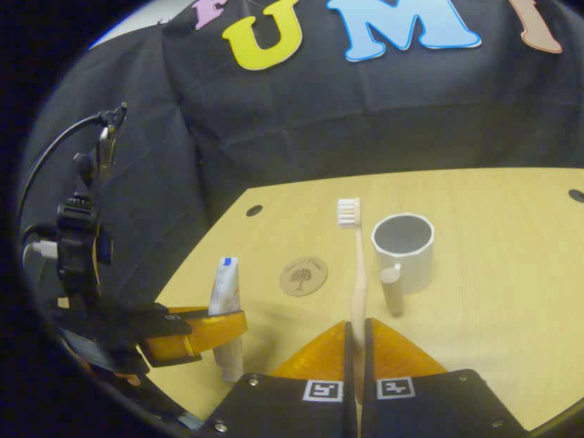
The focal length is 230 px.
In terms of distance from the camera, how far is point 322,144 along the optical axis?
0.686 metres

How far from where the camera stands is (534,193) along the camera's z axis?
0.923ft

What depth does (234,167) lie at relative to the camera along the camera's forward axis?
0.949 meters

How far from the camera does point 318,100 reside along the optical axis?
0.596 metres

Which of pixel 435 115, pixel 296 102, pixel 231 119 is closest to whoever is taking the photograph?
pixel 435 115

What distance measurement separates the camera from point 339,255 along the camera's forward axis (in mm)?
411

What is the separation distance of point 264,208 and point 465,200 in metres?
0.547

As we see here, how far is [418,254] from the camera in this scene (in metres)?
0.230

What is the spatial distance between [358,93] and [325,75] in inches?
4.74

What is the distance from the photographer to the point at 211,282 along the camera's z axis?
50.0cm

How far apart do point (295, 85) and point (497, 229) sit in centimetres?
69.3

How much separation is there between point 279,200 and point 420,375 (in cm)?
65.2

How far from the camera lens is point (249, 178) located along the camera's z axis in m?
0.959

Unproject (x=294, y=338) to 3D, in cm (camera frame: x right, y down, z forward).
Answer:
(-0.9, 20.2, 30.3)

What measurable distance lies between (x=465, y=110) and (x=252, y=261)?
65.4 centimetres

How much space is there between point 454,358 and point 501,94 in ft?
2.067

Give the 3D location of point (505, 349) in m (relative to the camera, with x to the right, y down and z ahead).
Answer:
(0.238, 0.189, 0.137)

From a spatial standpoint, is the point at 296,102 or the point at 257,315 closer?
the point at 257,315

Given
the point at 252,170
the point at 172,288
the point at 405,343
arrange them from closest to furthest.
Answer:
the point at 405,343, the point at 172,288, the point at 252,170

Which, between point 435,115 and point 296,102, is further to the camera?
point 296,102

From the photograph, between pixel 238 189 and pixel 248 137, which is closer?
pixel 248 137

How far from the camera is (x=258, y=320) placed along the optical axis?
0.357 meters

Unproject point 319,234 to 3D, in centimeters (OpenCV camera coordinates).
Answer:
(5.9, 3.9, 48.4)
